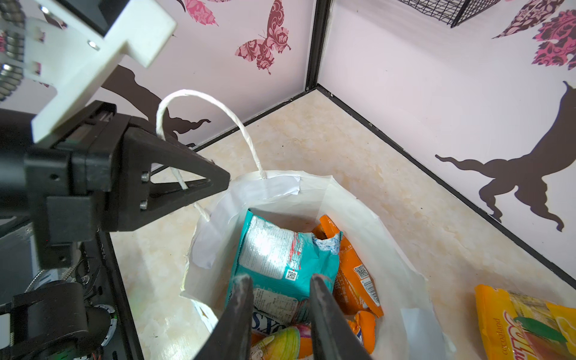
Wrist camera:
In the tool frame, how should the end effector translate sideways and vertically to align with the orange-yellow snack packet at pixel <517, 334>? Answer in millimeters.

right 350, down 246

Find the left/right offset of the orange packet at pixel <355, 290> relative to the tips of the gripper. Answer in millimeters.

right 103

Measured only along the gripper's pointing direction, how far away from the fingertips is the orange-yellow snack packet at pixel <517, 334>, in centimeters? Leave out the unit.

9.9

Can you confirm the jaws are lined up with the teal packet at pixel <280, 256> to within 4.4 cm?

no

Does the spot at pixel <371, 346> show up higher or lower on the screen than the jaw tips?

lower

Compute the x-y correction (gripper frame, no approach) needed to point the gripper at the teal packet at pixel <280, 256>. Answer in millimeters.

right 4, down 107

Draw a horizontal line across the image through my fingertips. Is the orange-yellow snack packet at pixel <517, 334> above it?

no

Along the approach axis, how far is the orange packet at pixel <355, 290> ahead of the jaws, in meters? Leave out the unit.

0.110

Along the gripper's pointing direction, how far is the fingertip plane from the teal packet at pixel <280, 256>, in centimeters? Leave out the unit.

11.0

